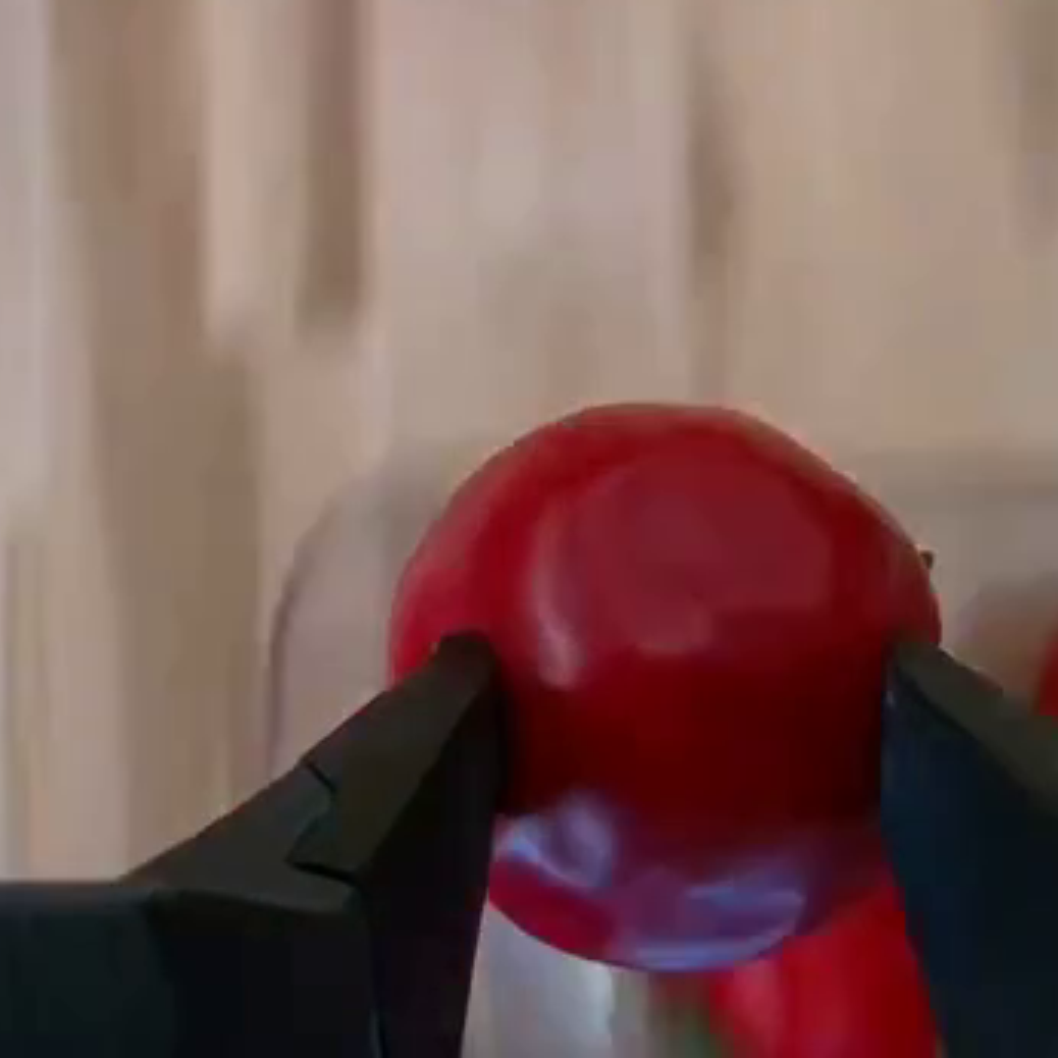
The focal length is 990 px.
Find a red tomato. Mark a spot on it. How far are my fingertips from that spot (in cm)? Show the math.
Where the fingertips would meet: at (685, 688), depth ≈ 11.0 cm
Red tomato: at (686, 579), depth ≈ 9.5 cm
Ahead = object depth - fingertip depth = 9.5 - 11.0 = -1.5 cm
Right of the fingertips ≈ -0.1 cm
Down from the fingertips ≈ -1.3 cm
Distance = √(ahead² + right² + down²) = √((-1.5)² + (-0.1)² + (-1.3)²) = 2.0 cm
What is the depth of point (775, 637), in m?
0.094
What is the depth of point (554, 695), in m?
0.095
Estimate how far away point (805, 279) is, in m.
0.285
